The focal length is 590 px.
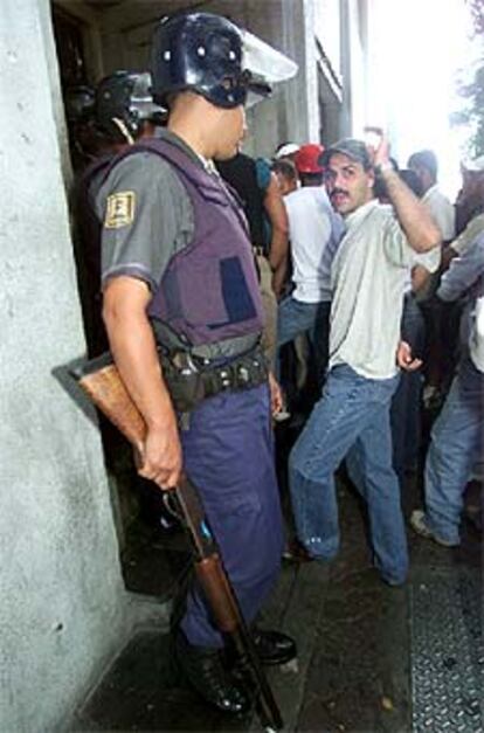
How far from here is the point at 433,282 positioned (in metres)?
4.43

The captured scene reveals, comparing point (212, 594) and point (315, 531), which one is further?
point (315, 531)

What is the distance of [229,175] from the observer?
3.23 m

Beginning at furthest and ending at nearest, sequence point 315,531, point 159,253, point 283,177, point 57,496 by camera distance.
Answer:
point 283,177, point 315,531, point 57,496, point 159,253

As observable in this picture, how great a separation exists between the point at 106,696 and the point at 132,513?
1.15m

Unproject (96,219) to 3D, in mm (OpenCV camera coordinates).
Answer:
(-535, -542, 2168)

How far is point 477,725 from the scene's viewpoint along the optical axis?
75.3 inches

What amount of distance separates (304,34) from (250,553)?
553cm

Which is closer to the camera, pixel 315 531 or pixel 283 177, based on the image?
pixel 315 531

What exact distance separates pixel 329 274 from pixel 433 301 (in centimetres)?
142

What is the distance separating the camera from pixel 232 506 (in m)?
1.86

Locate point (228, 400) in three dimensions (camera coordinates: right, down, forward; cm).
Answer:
(-4, 10, 181)

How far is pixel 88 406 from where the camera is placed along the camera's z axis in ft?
6.64

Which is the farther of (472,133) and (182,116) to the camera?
(472,133)

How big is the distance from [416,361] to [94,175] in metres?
1.47

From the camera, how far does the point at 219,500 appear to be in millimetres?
1856

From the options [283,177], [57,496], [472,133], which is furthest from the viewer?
[472,133]

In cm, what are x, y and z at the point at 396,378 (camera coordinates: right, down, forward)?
(63, 5, 241)

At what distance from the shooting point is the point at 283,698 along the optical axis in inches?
80.7

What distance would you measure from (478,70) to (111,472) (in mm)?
9054

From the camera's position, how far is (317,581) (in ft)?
8.70

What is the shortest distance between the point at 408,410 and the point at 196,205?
2198mm

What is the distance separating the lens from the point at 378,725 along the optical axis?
1.93 m
